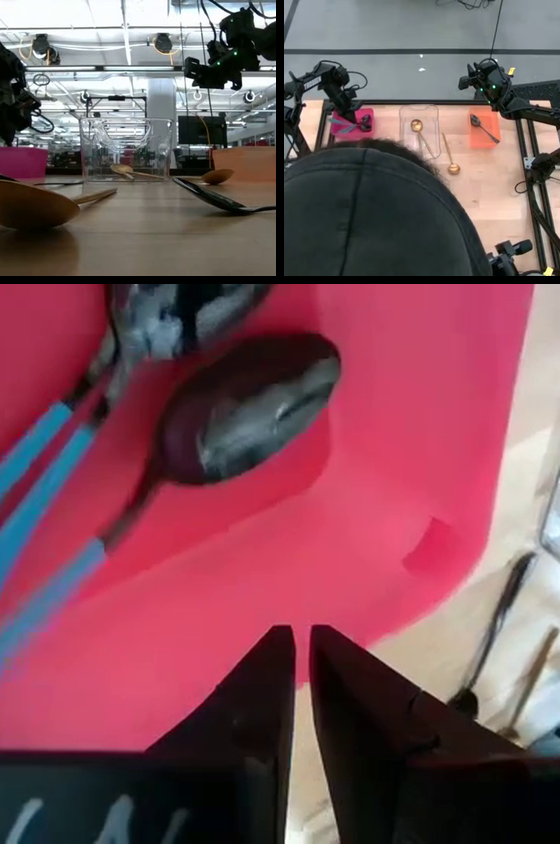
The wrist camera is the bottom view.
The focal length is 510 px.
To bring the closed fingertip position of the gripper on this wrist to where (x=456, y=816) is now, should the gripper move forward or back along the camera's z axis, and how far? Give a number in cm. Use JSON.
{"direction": "back", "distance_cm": 6.2}

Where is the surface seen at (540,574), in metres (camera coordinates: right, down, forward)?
(0.181, 0.007, 0.357)

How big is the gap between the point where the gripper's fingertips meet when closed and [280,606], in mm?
59

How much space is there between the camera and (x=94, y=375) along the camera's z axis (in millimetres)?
130

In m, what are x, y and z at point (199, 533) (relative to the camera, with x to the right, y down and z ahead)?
(-0.029, -0.011, 0.180)

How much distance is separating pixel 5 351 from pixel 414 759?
4.88 inches

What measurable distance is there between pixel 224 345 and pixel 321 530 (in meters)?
0.072

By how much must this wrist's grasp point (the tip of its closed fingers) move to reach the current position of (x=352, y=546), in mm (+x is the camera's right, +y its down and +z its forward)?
(20, -26, 67)

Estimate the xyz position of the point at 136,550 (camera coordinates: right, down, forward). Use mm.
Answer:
(-50, -4, 170)

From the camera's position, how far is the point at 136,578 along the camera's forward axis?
0.177m

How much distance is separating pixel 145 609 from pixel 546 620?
0.363 m

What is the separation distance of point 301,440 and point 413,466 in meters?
0.042

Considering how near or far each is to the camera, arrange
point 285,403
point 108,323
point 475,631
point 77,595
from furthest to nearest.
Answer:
point 475,631
point 77,595
point 285,403
point 108,323

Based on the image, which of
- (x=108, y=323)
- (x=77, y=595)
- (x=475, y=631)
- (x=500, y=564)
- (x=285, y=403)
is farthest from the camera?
(x=475, y=631)

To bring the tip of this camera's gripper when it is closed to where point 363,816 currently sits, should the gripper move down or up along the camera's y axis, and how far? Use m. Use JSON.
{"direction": "down", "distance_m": 0.017}

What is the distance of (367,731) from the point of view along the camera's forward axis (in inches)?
2.76

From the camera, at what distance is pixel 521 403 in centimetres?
23.1

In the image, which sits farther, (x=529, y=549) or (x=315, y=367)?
(x=529, y=549)

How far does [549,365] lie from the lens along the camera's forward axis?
225 millimetres

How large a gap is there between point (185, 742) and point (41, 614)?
12.7 cm

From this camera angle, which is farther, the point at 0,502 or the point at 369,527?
the point at 369,527

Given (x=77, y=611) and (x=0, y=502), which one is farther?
(x=77, y=611)

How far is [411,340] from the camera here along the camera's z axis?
133mm

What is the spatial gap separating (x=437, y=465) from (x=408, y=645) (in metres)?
0.192

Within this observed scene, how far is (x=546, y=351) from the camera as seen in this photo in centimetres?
21.8

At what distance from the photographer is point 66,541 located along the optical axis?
15.4 cm

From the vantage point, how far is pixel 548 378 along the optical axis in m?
0.230
